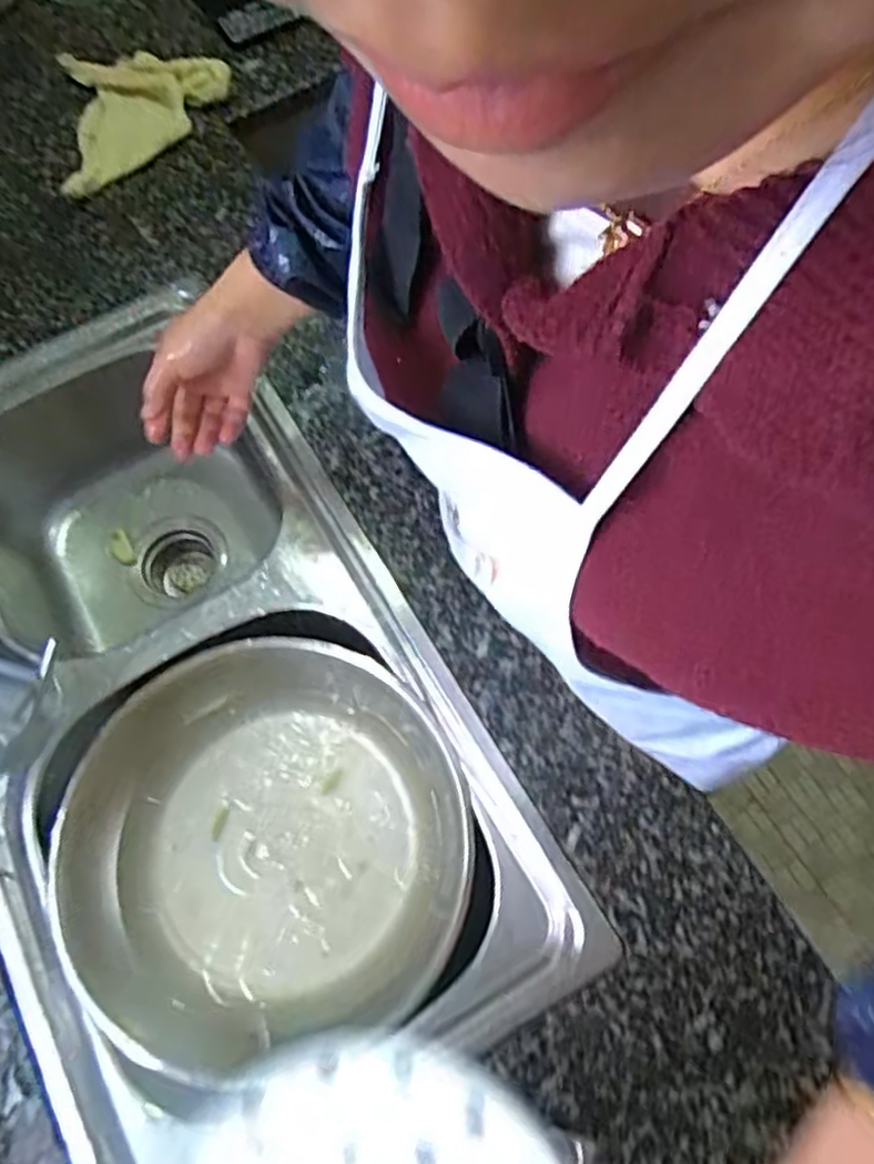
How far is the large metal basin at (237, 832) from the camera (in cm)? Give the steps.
Edges: (234, 642), (231, 1075)
Real span ≈ 33.8 cm
Span in the image = √((234 − 231)² + (1075 − 642)²) = 433 px
Focal length ≈ 790 px
Depth = focal length × real span / span in the image = 790 × 33.8 / 433 = 61.7 cm
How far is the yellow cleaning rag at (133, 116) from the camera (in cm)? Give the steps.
Edges: (60, 65), (229, 66)
Real span ≈ 17.7 cm
Span in the image = √((229 − 60)² + (66 − 65)²) = 169 px
Depth = focal length × real span / span in the image = 790 × 17.7 / 169 = 82.7 cm
